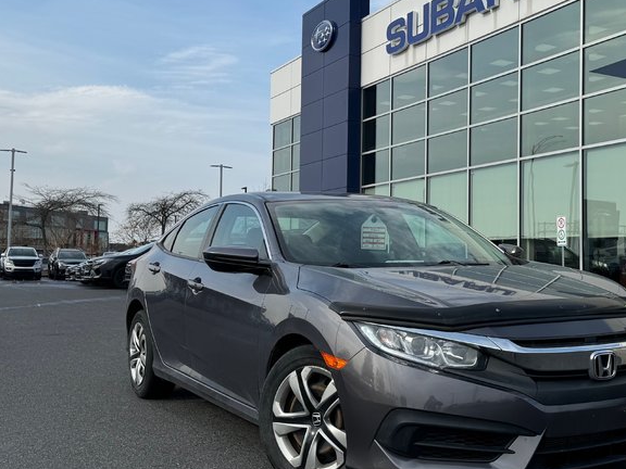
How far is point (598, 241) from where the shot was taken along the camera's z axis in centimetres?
1774

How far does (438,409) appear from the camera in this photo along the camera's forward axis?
3.25 metres

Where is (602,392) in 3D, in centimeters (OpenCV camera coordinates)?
(122, 67, 331)

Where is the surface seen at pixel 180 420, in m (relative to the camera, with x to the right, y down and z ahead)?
(-0.87, 1.25, 5.55)

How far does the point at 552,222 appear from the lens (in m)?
19.2

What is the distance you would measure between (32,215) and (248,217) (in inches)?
2941

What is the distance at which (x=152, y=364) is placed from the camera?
605 centimetres

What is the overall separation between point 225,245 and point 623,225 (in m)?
13.9

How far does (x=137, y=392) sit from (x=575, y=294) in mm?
3847

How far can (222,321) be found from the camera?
4.81 metres

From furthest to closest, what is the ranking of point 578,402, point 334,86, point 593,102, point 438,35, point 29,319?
point 334,86 > point 438,35 > point 593,102 > point 29,319 > point 578,402

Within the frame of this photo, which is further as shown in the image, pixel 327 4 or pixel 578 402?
pixel 327 4

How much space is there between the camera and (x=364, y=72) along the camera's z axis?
27917 millimetres

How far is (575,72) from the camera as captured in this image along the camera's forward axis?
60.0 ft

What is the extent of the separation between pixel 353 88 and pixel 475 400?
83.9ft

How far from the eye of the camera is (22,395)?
21.7 feet

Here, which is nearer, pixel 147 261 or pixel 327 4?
pixel 147 261

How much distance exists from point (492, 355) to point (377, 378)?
49cm

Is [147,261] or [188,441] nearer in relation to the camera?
[188,441]

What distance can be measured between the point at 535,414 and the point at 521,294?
24.8 inches

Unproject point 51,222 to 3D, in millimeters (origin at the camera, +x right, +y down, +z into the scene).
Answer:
(-21784, -1085, 70491)

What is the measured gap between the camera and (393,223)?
16.6 feet

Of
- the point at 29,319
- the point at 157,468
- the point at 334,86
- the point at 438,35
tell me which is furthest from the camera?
the point at 334,86
